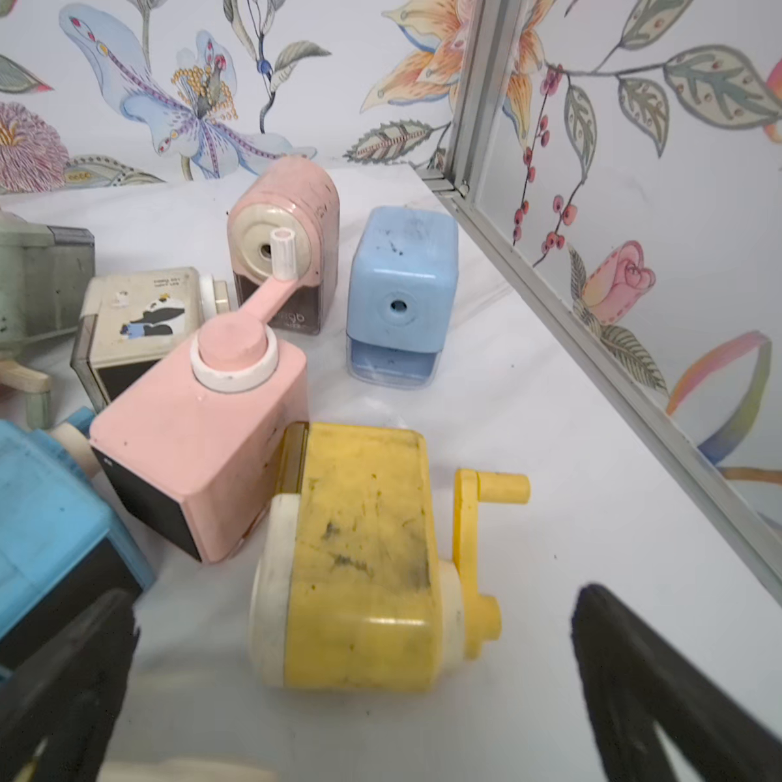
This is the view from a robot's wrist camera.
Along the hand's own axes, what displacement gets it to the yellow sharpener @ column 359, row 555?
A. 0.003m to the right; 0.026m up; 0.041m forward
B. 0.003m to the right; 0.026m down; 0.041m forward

B.

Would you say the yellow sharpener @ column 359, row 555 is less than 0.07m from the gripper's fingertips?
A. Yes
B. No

A.

